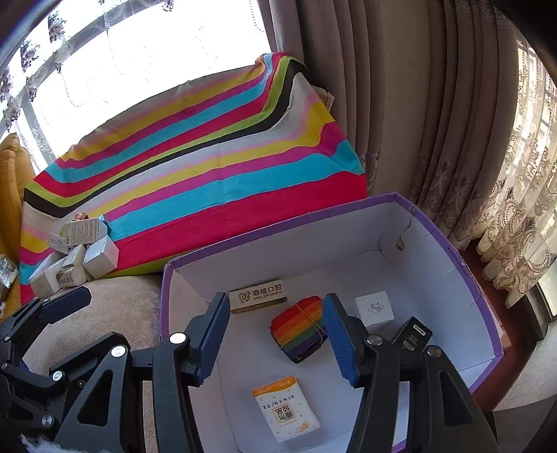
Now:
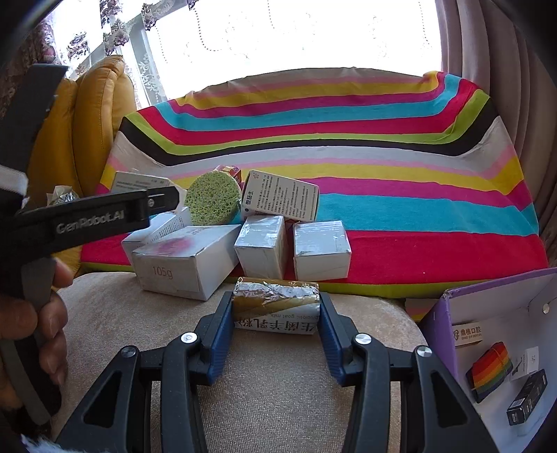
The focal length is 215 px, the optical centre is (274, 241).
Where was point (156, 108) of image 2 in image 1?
[46, 171]
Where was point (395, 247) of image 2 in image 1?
[148, 239]
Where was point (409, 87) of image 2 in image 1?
[238, 80]
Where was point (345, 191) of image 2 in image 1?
[138, 207]
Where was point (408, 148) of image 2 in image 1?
[215, 143]
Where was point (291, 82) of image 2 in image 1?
[138, 115]
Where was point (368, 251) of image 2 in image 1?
[131, 248]
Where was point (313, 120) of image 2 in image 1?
[153, 144]
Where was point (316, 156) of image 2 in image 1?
[136, 182]
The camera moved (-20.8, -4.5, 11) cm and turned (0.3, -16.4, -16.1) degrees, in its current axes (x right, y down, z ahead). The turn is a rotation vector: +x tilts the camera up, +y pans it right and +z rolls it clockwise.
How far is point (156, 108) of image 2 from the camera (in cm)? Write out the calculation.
Match in image 1: (46, 171)
Lens distortion: too large to triangulate
Depth by eye ~ 44.7 cm
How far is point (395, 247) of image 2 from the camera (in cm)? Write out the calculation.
Match in image 1: (148, 239)
Lens distortion: too large to triangulate
Depth by eye ~ 18.8 cm
